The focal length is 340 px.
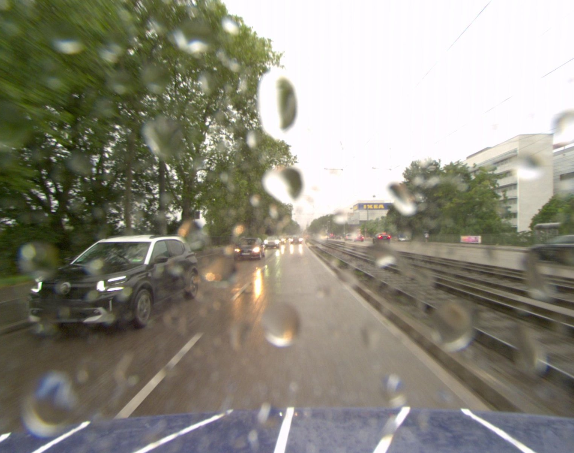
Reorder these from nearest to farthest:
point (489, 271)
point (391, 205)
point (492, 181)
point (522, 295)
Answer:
point (522, 295) < point (489, 271) < point (492, 181) < point (391, 205)

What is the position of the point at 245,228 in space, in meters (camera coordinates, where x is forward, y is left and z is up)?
(67.79, 8.09, -0.41)

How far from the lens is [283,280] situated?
12.2 metres

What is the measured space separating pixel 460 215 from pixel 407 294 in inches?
2019

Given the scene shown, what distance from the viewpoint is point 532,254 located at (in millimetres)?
25796

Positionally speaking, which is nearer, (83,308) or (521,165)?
(83,308)

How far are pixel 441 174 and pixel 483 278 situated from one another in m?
47.8

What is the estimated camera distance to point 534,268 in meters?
16.0

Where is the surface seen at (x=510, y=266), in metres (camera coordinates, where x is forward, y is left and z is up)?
(17.07, -11.33, -2.02)

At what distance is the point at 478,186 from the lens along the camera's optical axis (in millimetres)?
53508

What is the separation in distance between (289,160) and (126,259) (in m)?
28.0

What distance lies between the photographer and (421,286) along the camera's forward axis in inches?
433

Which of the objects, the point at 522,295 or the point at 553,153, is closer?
the point at 522,295

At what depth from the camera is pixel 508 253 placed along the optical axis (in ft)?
92.5

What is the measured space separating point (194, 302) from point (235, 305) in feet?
3.54

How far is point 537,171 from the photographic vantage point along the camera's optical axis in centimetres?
7826

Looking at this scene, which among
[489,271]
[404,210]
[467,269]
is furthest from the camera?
[404,210]

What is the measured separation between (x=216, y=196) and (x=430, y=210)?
140 feet

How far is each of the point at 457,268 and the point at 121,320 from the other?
1547 cm

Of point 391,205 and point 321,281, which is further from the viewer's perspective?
point 391,205

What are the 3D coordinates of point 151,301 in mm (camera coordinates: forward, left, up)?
(6203, 2470, -1363)

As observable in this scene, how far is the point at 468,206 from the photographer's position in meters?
53.2

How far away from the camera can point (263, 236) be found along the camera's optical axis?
76.9 meters
